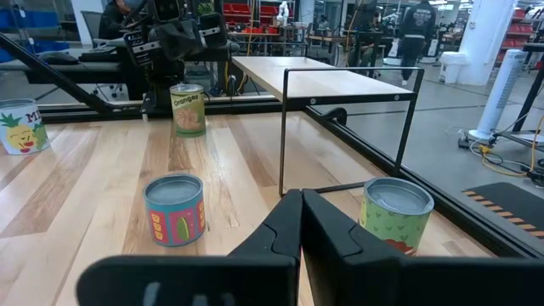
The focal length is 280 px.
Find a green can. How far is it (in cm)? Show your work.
Location: (397, 206)
Endpoints: (363, 201), (425, 225)
Size in the image = √((425 - 363)² + (225 - 201)²) = 66 px
Real size ≈ 6.0 cm
Distance = focal length × real size / size in the image = 280 × 6.0 / 66 = 25.5 cm
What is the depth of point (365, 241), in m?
0.064
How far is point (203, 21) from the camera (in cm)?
53.6
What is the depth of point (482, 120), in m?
3.000
